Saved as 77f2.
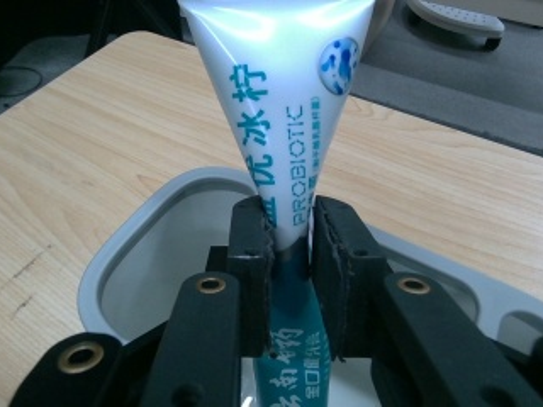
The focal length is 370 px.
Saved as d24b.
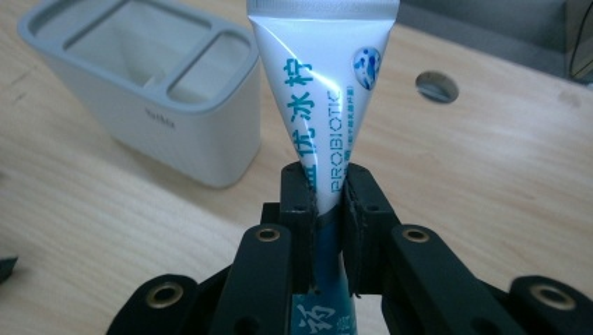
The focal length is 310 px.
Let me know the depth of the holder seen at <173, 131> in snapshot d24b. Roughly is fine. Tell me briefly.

19 centimeters.

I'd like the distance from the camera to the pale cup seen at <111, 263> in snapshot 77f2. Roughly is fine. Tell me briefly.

Somewhere near 12 centimeters.

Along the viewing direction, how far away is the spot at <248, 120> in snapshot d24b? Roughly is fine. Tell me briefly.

About 22 centimeters.

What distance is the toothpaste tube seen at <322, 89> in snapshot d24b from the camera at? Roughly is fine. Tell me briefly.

Estimated at 8 centimeters.

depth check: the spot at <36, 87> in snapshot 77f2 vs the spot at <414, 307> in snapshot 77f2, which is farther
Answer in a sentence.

It's the spot at <36, 87> in snapshot 77f2.

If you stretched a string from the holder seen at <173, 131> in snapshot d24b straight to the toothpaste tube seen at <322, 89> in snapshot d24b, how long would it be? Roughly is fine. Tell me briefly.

14 centimeters or so.

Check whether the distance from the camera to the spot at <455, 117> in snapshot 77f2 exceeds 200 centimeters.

No

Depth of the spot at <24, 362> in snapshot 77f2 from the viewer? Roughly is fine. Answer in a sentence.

I'd estimate 20 centimeters.

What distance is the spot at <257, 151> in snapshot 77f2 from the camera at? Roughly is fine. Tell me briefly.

8 centimeters from the camera.

